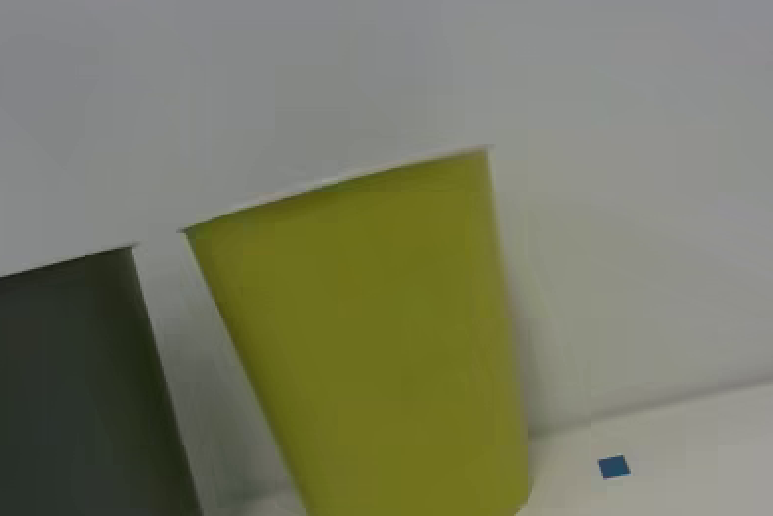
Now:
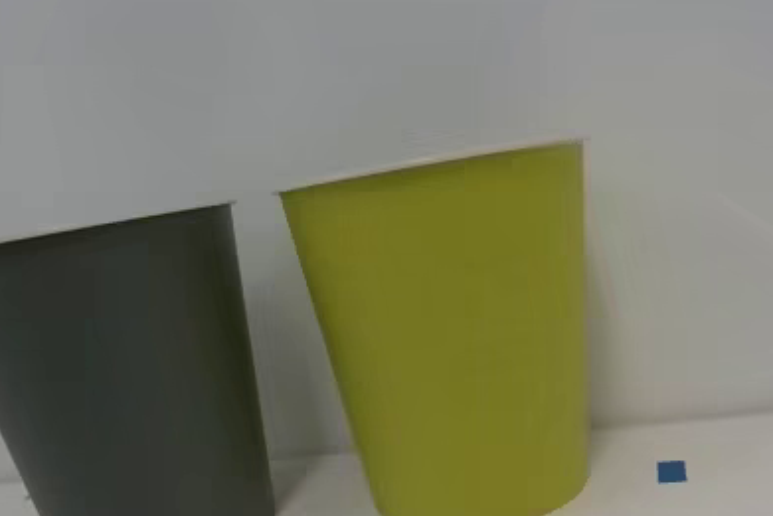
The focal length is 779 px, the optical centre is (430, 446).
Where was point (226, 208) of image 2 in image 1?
[128, 252]
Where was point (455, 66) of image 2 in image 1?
[347, 90]
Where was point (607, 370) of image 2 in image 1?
[534, 377]
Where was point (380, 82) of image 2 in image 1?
[272, 112]
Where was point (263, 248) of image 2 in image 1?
[170, 292]
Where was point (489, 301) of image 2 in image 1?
[414, 317]
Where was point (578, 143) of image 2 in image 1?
[482, 152]
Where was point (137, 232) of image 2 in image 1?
[35, 284]
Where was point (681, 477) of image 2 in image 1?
[623, 471]
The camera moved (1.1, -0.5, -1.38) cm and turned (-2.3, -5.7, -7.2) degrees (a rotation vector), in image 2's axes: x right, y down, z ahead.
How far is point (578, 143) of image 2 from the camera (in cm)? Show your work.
Match in image 1: (482, 152)
Lens distortion: small
Without the rotation = (482, 152) rotated by (2.3, 5.7, 7.2) degrees = (602, 125)
Parallax in x = 602 - 578 = 24 px
Pixels from centre = 602 - 430 = 172 px
Depth = (focal length * move right - pixels from centre * move ahead) / parallax = (779 * 1.1 - 172 * (-1.38)) / 24 = (856.9 - (-237.36)) / 24 = 1094.26 / 24 = 45.6 cm
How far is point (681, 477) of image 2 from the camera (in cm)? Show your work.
Match in image 1: (623, 471)
Lens distortion: small
Without the rotation = (623, 471) rotated by (2.3, 5.7, 7.2) degrees = (704, 470)
Parallax in x = 704 - 681 = 23 px
Pixels from centre = 704 - 430 = 274 px
Depth = (focal length * move right - pixels from centre * move ahead) / parallax = (779 * 1.1 - 274 * (-1.38)) / 23 = (856.9 - (-378.12)) / 23 = 1235.02 / 23 = 53.7 cm
